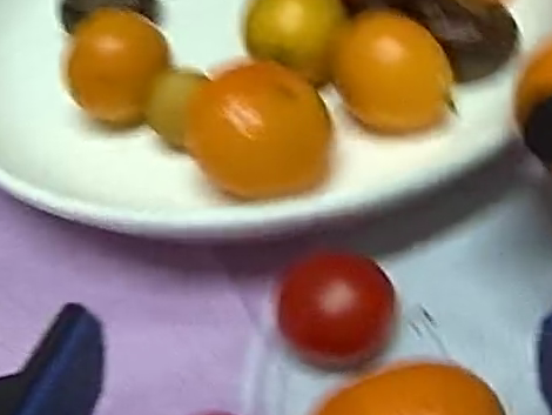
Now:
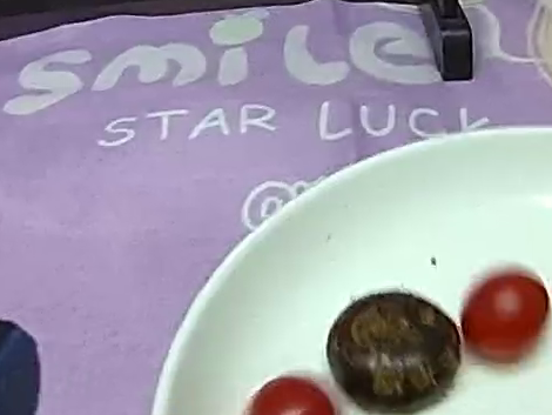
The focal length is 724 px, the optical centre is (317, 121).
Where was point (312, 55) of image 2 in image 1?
out of view
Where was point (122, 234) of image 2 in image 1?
out of view
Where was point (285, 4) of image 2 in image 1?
out of view
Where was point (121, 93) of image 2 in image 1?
out of view
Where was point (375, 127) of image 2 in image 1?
out of view
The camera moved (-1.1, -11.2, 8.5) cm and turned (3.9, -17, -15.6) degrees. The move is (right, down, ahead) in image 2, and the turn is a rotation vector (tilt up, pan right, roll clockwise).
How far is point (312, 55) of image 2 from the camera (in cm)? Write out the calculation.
In image 1: out of view, so can't triangulate
Depth ≈ 39.4 cm
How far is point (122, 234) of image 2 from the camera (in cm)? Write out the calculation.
In image 1: out of view, so can't triangulate
Depth ≈ 29.3 cm
